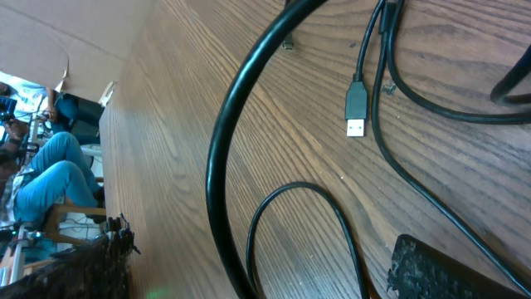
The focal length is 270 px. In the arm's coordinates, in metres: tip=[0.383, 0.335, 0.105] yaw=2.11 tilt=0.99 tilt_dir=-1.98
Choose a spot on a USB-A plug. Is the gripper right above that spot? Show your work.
USB-A plug: at (357, 102)
Going straight down, the gripper lands at: (379, 242)
Gap right in the picture ≈ -0.001 m
Gap up in the picture ≈ 0.100 m
Picture right, in the arm's axes = (cos(yaw), sin(yaw)) = (cos(2.11), sin(2.11)) = (-0.513, 0.858)
Picture up, in the arm's axes = (-sin(yaw), cos(yaw)) = (-0.858, -0.513)
Move = gap right * picture right + gap up * picture up = -0.001 * (-0.513, 0.858) + 0.100 * (-0.858, -0.513) = (-0.085, -0.052) m
New position = tip + move = (0.383, 0.335) + (-0.085, -0.052) = (0.298, 0.283) m
Distance to move = sqrt((-0.085)^2 + (-0.052)^2) = 0.100 m
Lined up (within 0.02 m)? 0.100 >= 0.02, so no
